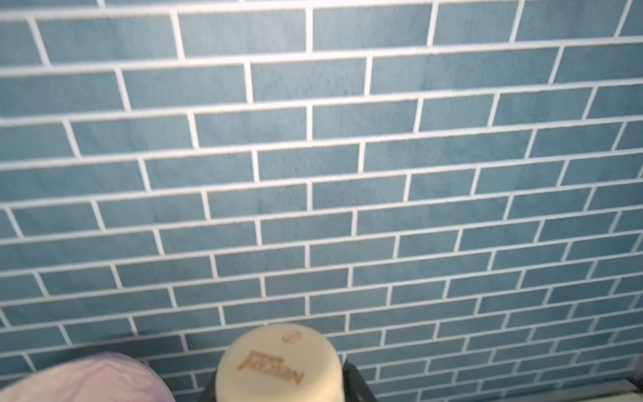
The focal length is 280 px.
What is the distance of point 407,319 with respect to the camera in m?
0.475

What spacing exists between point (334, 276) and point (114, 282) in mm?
296

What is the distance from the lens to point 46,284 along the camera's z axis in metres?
0.314

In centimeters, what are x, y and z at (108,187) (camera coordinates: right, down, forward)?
(-24.2, -1.4, 29.2)

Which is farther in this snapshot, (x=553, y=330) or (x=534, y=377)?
(x=534, y=377)

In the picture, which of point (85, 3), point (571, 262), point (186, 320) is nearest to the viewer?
point (85, 3)

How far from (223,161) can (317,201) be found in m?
0.124

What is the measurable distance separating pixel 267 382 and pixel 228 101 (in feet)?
0.908

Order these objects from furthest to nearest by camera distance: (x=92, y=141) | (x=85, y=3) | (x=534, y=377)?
1. (x=534, y=377)
2. (x=92, y=141)
3. (x=85, y=3)

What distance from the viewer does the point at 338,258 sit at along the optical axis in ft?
1.311

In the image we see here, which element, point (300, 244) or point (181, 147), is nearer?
point (181, 147)

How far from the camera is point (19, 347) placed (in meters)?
0.334

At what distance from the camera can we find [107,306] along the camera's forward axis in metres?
0.345

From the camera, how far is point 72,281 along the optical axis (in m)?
0.321

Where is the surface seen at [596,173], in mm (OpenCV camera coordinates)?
(368, -34, 443)

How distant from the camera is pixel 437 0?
0.304m

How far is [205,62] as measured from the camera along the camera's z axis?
273mm

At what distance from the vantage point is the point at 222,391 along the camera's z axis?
0.067 meters

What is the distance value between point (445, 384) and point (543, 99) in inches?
18.94

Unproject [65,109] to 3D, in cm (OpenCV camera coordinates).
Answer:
(-25.8, -8.7, 25.6)

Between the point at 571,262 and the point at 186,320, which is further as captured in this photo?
the point at 571,262

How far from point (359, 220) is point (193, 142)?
0.225 metres

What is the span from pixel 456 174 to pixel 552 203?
0.537ft
